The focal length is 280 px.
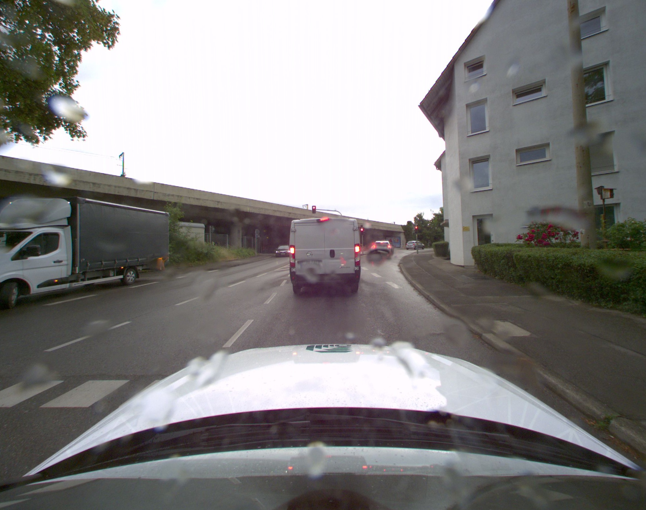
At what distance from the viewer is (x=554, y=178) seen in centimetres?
1112

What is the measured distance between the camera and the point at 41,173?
21.5 m

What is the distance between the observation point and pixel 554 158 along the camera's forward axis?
437 inches

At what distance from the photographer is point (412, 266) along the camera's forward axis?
573 inches

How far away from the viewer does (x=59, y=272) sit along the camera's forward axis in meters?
8.70

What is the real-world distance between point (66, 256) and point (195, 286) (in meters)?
3.93

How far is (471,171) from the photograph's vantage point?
1317cm

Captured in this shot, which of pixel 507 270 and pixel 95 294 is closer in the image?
pixel 507 270

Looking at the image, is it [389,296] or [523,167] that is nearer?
[389,296]

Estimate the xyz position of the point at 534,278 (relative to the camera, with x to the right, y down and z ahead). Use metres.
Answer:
(5.46, 0.59, 7.13)

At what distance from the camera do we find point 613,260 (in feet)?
15.7

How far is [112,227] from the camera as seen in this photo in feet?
34.4

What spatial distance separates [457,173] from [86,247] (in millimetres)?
15930

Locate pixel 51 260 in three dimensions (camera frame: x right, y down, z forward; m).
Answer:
(-8.22, 0.15, 8.45)

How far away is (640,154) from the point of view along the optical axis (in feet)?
31.7

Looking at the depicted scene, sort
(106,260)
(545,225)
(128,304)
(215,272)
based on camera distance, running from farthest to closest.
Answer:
(215,272), (106,260), (545,225), (128,304)

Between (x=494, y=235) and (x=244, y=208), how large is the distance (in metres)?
29.6

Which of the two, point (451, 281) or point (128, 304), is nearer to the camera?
point (128, 304)

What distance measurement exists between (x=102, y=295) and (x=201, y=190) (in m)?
24.7

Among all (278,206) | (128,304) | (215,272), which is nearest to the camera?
(128,304)

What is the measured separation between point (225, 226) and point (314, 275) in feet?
138

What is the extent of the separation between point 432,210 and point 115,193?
1327 inches

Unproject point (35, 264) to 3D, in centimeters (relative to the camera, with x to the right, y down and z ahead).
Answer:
(-824, 26, 802)
